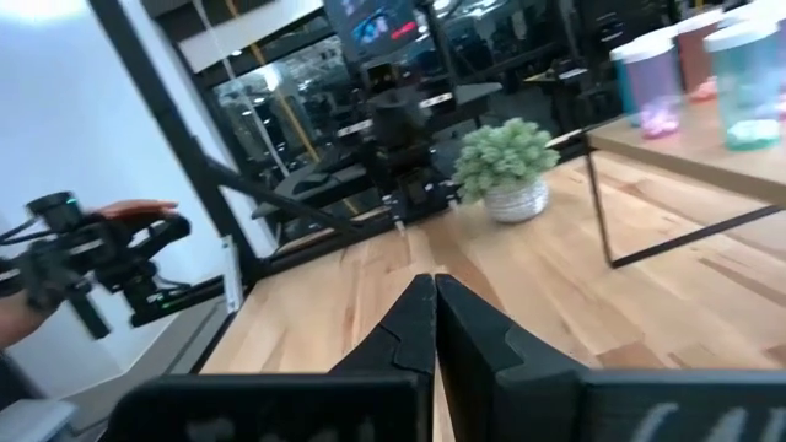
how wide the plant is? Tell me briefly.
Probably around 8.6 centimetres.
What's the distance to the plant from the camera position? Tell me briefly.
Depth: 53.0 centimetres.
Next: overall length of the plant. Tell me briefly.
12.7 centimetres, roughly.
